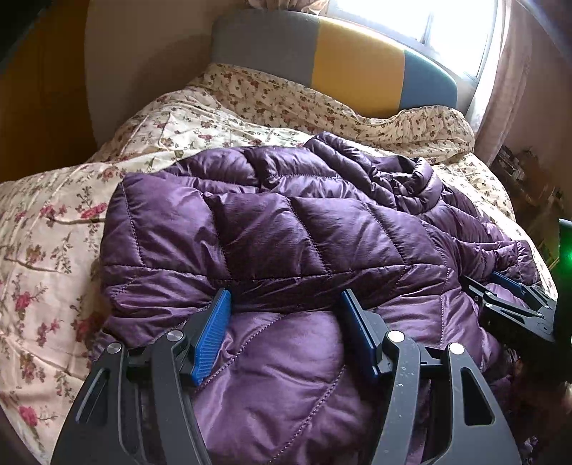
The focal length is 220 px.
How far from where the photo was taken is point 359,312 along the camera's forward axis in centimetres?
9.0

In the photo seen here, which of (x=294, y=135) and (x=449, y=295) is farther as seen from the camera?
(x=294, y=135)

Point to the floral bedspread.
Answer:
[53,233]

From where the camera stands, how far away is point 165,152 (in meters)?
0.222

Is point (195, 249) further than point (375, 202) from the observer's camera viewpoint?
No

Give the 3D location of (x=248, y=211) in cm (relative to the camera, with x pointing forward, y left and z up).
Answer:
(12.5, 2.1, 1.6)

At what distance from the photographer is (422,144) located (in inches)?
29.78

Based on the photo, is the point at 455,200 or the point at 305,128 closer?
the point at 455,200

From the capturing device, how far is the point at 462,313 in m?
0.103

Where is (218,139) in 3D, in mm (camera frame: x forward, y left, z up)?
(390, 133, 197)

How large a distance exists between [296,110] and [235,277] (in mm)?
724

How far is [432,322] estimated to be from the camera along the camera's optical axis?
9.7 cm

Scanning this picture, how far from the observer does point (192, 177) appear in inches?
6.03

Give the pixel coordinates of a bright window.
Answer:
[410,18]

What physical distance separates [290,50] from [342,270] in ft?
2.659

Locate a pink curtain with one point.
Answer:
[507, 89]

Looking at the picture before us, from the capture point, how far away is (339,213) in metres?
0.135

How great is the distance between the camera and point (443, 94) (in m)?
0.662

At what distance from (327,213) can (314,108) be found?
0.678 meters

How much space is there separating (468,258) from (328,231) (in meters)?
0.168

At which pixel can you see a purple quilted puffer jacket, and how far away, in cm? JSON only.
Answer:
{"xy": [286, 222], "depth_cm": 12.3}
